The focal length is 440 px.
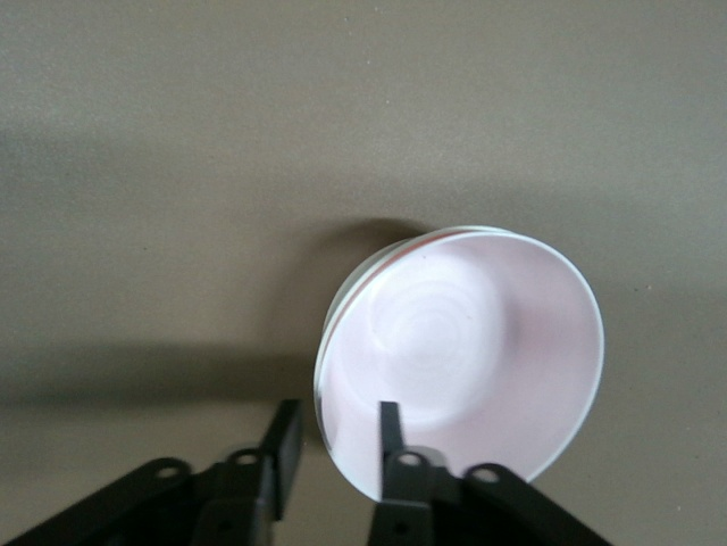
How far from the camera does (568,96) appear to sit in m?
0.205

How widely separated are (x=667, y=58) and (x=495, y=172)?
0.107 metres

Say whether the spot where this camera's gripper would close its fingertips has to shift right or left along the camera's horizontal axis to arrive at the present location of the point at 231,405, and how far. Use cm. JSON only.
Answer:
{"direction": "left", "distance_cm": 4.9}

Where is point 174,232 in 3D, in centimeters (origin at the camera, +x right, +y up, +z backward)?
(-7.5, 1.8, -17.2)

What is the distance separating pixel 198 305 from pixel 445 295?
0.340 ft

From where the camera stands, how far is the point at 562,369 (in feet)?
0.626

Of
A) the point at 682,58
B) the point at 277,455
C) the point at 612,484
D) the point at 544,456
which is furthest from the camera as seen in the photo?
the point at 612,484

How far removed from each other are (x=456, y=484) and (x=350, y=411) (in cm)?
7.6

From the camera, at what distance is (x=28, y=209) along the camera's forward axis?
6.19 inches

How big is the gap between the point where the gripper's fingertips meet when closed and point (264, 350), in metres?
0.053

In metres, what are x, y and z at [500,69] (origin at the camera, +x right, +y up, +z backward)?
(0.059, 0.092, -0.193)

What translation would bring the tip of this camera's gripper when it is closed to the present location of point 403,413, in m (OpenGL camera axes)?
(0.027, 0.001, -0.036)

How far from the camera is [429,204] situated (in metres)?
0.197

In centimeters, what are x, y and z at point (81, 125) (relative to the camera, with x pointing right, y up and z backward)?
(-10.2, 5.4, -15.6)

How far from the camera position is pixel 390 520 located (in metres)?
0.088

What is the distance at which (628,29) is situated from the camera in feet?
0.675

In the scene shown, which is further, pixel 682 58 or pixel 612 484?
pixel 612 484

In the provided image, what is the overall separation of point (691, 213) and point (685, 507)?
0.651 ft

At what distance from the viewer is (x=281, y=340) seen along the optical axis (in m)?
0.192

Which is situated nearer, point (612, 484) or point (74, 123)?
point (74, 123)

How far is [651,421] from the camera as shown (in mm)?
265

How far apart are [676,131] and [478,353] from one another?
0.157 metres

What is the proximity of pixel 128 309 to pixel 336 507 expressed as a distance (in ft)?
0.446

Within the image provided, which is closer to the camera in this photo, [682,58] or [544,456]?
[544,456]

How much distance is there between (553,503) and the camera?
0.328ft

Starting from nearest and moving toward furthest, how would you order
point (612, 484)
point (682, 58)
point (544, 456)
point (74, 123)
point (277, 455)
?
1. point (277, 455)
2. point (74, 123)
3. point (544, 456)
4. point (682, 58)
5. point (612, 484)

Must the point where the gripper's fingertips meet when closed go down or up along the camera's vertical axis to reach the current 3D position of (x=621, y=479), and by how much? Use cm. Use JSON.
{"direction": "down", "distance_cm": 6.2}
